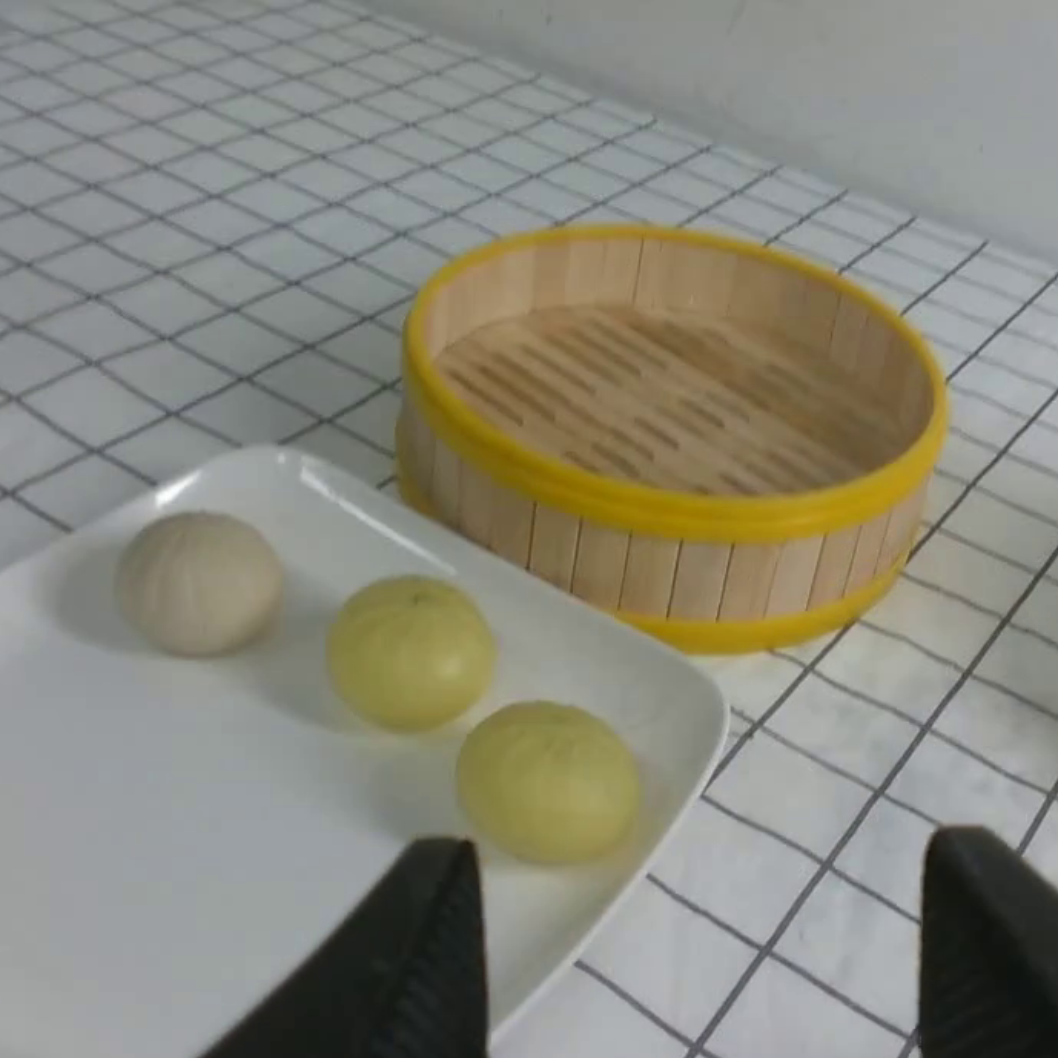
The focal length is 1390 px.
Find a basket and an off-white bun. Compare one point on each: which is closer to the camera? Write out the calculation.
Basket: pixel (671, 424), depth ~ 57.8 cm
Off-white bun: pixel (201, 575), depth ~ 46.4 cm
Comparison: 46.4 < 57.8
Closer: off-white bun
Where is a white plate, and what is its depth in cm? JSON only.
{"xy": [65, 823], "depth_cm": 42.1}
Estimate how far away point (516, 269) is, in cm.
60.7
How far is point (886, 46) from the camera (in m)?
0.815
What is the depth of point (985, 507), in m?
0.620
